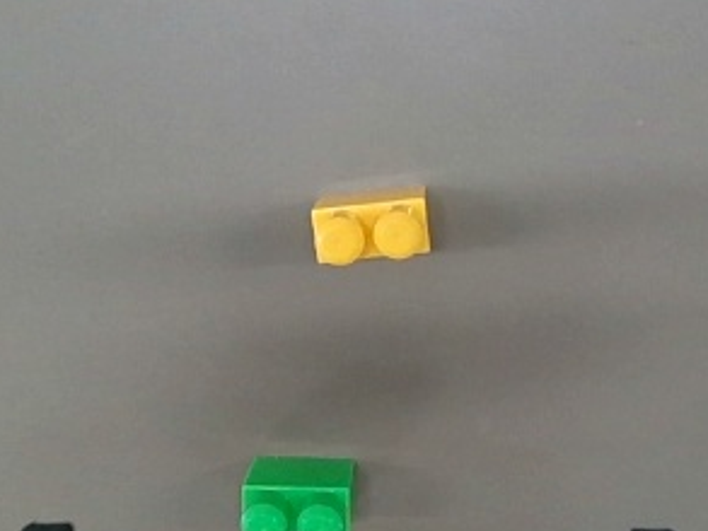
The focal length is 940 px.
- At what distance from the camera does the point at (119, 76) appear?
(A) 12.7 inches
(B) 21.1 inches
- (B)
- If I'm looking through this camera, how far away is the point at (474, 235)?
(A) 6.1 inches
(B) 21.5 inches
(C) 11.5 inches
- (B)
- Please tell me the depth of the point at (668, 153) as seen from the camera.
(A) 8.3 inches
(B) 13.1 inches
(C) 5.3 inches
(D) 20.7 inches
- (D)
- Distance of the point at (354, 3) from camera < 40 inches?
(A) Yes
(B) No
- (A)
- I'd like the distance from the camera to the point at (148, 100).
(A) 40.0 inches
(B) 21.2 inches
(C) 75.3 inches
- (B)
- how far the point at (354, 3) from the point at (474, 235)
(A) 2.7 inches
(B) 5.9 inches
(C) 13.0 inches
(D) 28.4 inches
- (B)
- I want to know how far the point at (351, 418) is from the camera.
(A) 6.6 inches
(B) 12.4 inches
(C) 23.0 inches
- (C)
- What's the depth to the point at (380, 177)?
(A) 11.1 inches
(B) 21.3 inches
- (B)
